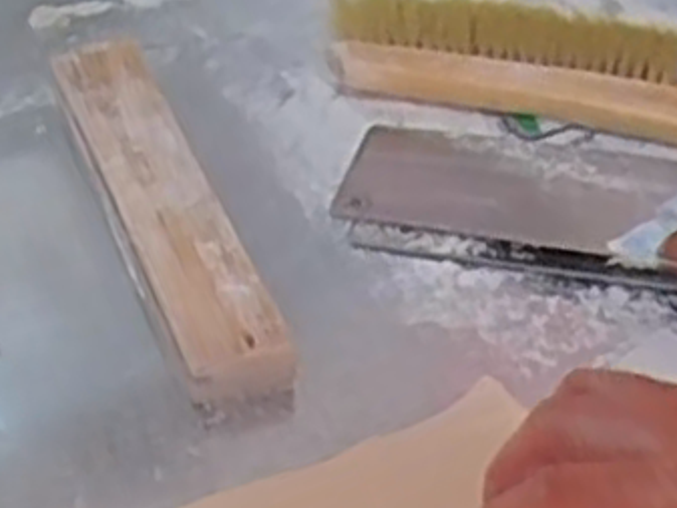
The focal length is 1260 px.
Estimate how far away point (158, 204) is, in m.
0.673
